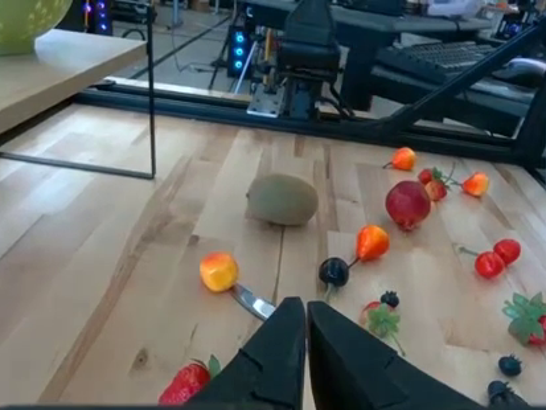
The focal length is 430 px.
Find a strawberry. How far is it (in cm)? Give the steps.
Location: (534, 324)
Edges: (531, 299), (531, 344)
Span in the image = 344 - 299 = 45 px
Physical span: about 3.5 cm
Distance = focal length * physical span / span in the image = 430 * 3.5 / 45 = 33.4 cm
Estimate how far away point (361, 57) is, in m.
0.844
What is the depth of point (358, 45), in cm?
83.5
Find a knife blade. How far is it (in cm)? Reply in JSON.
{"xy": [258, 306], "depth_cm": 33.1}
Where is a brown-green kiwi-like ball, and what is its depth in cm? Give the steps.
Location: (282, 196)
Edges: (249, 193), (316, 206)
Span in the image = sqrt((316 - 249)^2 + (206 - 193)^2) = 68 px
Physical span: about 6.9 cm
Distance = focal length * physical span / span in the image = 430 * 6.9 / 68 = 43.6 cm
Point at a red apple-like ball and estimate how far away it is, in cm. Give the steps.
Location: (409, 200)
Edges: (393, 218), (424, 187)
Span in the image = sqrt((424 - 393)^2 + (218 - 187)^2) = 44 px
Physical span: about 4.6 cm
Distance = focal length * physical span / span in the image = 430 * 4.6 / 44 = 45.0 cm
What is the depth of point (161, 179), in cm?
50.0
